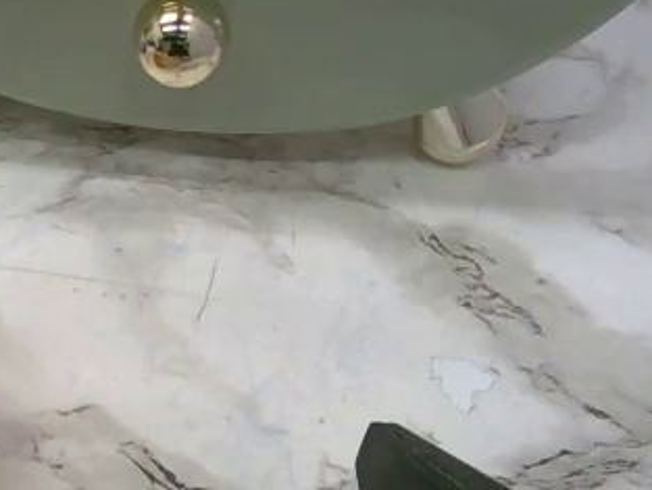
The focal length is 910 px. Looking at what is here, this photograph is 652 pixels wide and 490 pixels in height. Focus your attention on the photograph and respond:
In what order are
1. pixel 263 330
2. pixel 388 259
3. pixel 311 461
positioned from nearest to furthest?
pixel 311 461 < pixel 263 330 < pixel 388 259

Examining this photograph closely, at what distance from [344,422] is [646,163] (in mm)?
128

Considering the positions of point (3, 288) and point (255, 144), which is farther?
point (255, 144)

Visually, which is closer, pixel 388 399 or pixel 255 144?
pixel 388 399

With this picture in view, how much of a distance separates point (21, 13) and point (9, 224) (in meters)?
0.060

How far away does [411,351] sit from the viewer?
0.791 ft

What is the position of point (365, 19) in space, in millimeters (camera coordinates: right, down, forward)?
(8, -52, 221)

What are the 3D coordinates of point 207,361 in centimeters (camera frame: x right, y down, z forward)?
(-3.0, 3.0, 22.9)

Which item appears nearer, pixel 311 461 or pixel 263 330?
pixel 311 461

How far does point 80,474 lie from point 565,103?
0.617ft

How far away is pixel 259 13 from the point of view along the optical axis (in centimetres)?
21.8

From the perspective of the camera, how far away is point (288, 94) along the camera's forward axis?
0.240 m

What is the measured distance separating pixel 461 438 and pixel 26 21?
0.487ft

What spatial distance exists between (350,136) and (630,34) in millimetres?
104

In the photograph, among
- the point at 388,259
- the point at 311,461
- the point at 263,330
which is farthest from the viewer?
the point at 388,259

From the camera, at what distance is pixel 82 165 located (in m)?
0.263

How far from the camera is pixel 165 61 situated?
21.2 cm

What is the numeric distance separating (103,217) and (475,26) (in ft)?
0.356

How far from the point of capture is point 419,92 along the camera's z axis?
0.241 meters

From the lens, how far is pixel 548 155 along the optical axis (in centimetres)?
29.0

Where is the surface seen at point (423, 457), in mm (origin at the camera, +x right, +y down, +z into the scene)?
(13, 30, 128)

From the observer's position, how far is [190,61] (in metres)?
0.212

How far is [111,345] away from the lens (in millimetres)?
228
